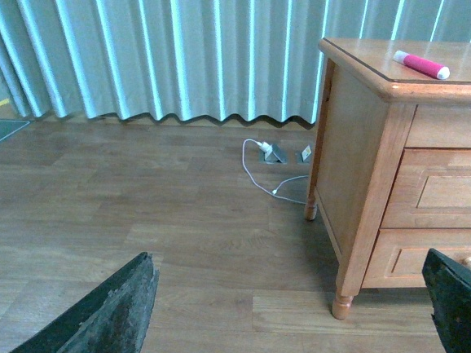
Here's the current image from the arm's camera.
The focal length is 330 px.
* **the pink marker @ (427, 67) lateral position vs fingertips:** Right: 224mm.
* **the pink marker @ (427, 67) depth:** 432mm.
